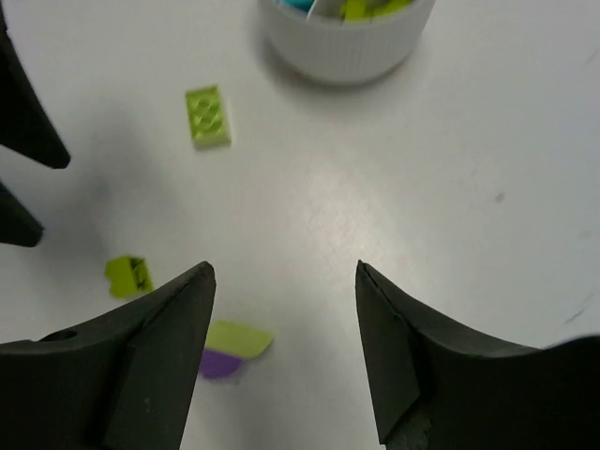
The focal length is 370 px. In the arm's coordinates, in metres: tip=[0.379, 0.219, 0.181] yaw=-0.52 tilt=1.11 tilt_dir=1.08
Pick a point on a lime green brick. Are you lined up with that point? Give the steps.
Lime green brick: at (209, 127)
Spot straight below the gripper: (303, 292)
Gap right in the picture ≈ -0.082 m
Gap up in the picture ≈ 0.142 m
Picture right, in the arm's axes = (cos(yaw), sin(yaw)) = (cos(-0.52), sin(-0.52)) = (0.868, -0.497)
Picture up, in the arm's axes = (-sin(yaw), cos(yaw)) = (0.497, 0.868)
Move = gap right · picture right + gap up · picture up = -0.082 · (0.868, -0.497) + 0.142 · (0.497, 0.868) = (-0.001, 0.164) m
Goal = tip + move = (0.379, 0.219) + (-0.001, 0.164) = (0.378, 0.383) m
Length of the move = √((-0.001)² + 0.164²) = 0.164 m
Lined up (within 0.02 m)? 0.164 ≥ 0.02, so no
